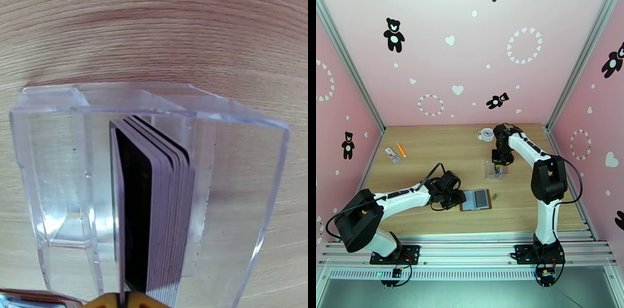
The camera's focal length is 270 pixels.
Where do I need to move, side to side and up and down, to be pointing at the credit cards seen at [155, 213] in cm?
1.0 right, 3.3 up

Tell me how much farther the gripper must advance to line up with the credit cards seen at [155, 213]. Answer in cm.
1.3

